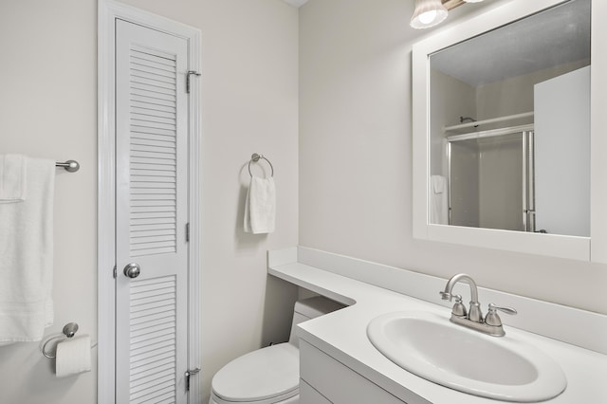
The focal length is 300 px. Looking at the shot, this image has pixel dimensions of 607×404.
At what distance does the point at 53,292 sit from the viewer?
4.04 ft

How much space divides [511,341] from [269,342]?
4.63ft

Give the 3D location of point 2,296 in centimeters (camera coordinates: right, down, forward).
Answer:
(-109, 34, 108)

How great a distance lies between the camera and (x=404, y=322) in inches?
42.4

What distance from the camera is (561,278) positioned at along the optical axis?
955mm

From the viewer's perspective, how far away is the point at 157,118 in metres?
1.47

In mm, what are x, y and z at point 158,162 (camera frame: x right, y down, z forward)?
(-719, -196, 1475)

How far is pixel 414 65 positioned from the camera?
1307 millimetres

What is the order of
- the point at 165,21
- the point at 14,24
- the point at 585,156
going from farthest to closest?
the point at 165,21 → the point at 14,24 → the point at 585,156

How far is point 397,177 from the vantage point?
1418mm

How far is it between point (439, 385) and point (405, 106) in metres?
1.11

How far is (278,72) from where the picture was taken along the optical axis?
194 centimetres

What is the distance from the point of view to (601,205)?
0.85m

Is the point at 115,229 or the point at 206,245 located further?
the point at 206,245

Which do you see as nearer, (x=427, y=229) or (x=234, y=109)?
(x=427, y=229)

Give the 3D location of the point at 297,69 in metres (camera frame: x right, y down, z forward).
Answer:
(-0.04, -0.91, 2.04)

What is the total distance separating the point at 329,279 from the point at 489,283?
0.77 metres

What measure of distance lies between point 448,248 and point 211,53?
61.4 inches

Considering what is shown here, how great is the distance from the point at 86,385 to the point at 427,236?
1.61m

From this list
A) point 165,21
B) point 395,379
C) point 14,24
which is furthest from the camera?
point 165,21

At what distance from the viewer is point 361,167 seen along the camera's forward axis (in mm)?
1600

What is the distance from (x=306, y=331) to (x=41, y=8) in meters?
1.63
